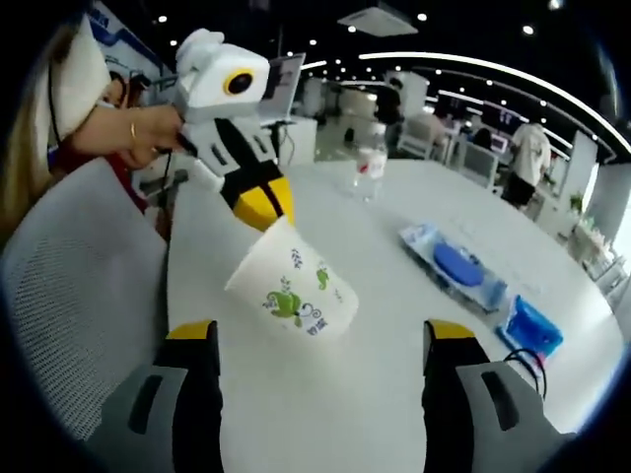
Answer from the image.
- For the cup, is its width over 40 mm? True or false?
- true
